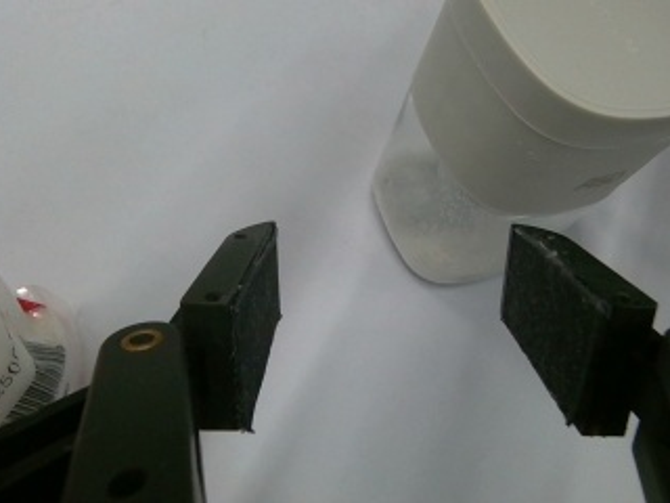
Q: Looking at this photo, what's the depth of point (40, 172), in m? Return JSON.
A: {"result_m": 0.199}
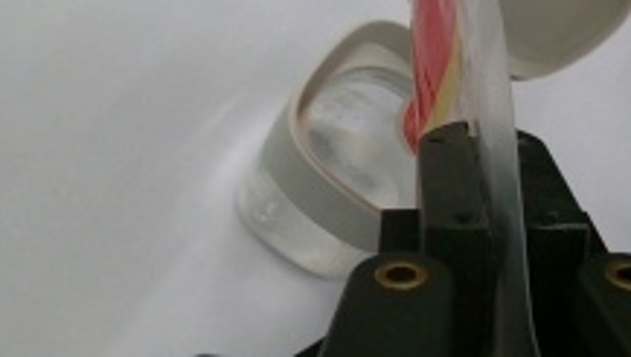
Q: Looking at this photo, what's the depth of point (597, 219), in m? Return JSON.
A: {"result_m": 0.365}
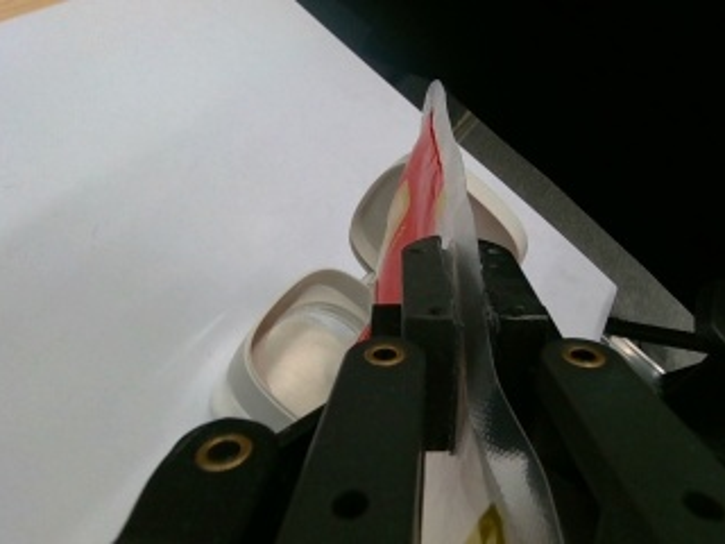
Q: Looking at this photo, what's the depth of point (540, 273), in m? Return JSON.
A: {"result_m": 0.440}
